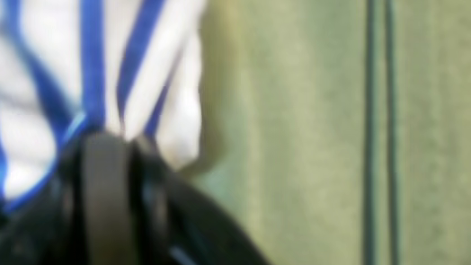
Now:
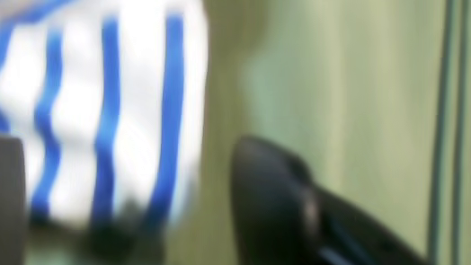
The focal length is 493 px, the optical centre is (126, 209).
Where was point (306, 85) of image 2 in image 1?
[207, 76]
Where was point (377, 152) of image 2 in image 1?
[298, 150]
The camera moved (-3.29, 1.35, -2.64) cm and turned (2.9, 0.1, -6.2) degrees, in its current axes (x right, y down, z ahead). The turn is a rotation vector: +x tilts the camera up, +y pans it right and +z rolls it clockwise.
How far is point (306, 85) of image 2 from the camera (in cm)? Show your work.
Same point in image 1: (207, 76)
Lens distortion: small
Corrected for the turn = (207, 76) rotated by (-2.9, -0.1, 6.2) degrees = (218, 112)
Parallax in x = 218 - 306 = -88 px
Pixels from centre = 218 - 126 = 92 px
Depth = (focal length × move right - pixels from centre × move ahead) / parallax = (493 × (-3.29) - 92 × (-2.64)) / (-88) = (-1621.97 - (-242.88)) / (-88) = -1379.09 / (-88) = 15.7 cm
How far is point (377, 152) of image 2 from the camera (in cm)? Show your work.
Same point in image 1: (298, 150)
Lens distortion: small
Corrected for the turn = (298, 150) rotated by (-2.9, -0.1, 6.2) degrees = (300, 194)
Parallax in x = 300 - 377 = -77 px
Pixels from centre = 300 - 126 = 174 px
Depth = (focal length × move right - pixels from centre × move ahead) / parallax = (493 × (-3.29) - 174 × (-2.64)) / (-77) = (-1621.97 - (-459.36)) / (-77) = -1162.61 / (-77) = 15.1 cm
